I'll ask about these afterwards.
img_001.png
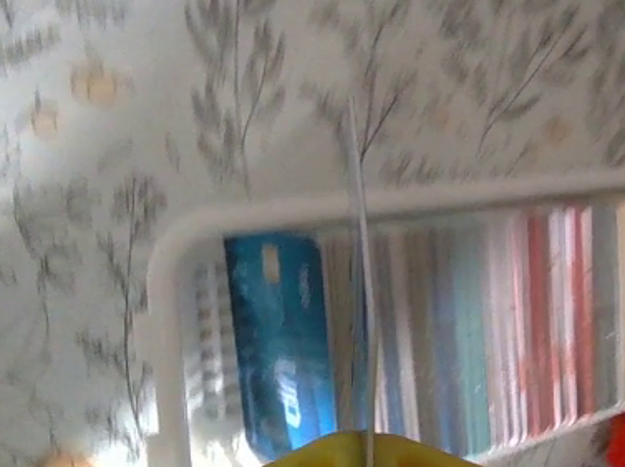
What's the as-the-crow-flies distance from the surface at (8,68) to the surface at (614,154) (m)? 0.269m
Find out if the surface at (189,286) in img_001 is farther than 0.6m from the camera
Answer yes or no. no
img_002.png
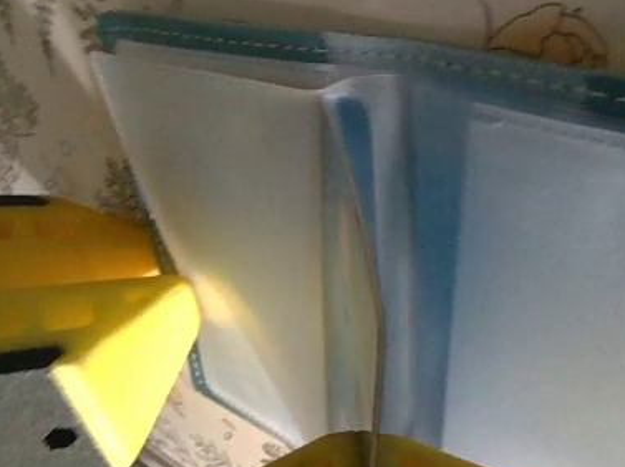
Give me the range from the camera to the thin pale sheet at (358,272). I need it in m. 0.113m
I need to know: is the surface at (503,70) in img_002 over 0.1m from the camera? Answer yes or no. no
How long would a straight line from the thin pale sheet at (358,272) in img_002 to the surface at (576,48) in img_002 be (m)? 0.052m
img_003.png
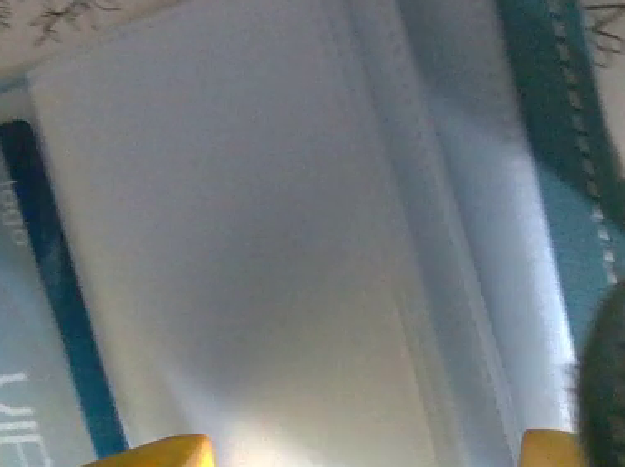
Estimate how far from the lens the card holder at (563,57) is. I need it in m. 0.080m
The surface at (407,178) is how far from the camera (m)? 0.089m
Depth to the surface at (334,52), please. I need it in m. 0.089m
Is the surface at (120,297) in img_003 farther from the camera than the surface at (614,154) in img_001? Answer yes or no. no
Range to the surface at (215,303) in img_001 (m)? 0.232m
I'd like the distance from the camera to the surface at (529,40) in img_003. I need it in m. 0.080m
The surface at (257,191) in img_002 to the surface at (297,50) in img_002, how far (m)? 0.029m
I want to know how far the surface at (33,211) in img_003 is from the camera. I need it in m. 0.114m
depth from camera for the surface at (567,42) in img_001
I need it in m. 0.292m
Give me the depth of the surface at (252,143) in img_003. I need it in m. 0.096m
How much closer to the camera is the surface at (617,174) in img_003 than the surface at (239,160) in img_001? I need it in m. 0.150m
